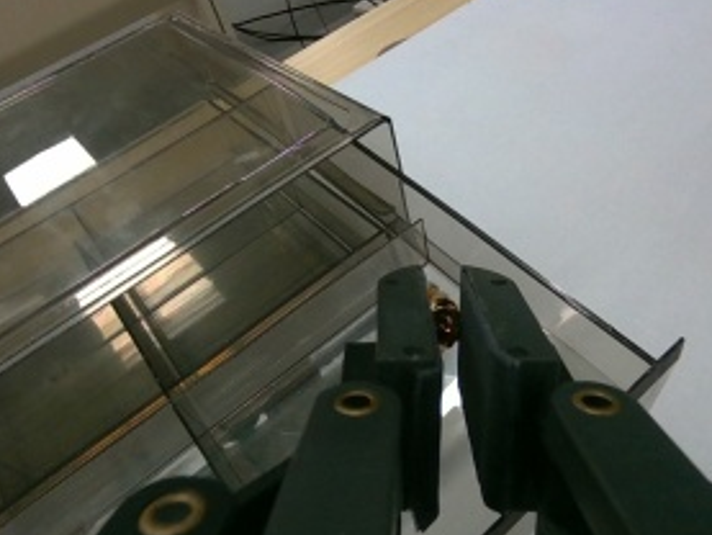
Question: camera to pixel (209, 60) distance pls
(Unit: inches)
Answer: Maybe 7.3 in.

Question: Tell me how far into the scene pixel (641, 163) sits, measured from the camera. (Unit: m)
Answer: Maybe 0.255 m.

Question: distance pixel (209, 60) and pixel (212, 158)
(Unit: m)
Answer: About 0.056 m.

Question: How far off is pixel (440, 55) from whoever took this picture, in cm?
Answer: Close to 36.0 cm.

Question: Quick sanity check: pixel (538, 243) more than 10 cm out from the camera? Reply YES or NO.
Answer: YES.

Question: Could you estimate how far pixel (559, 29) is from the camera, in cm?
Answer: It's about 34.8 cm away.

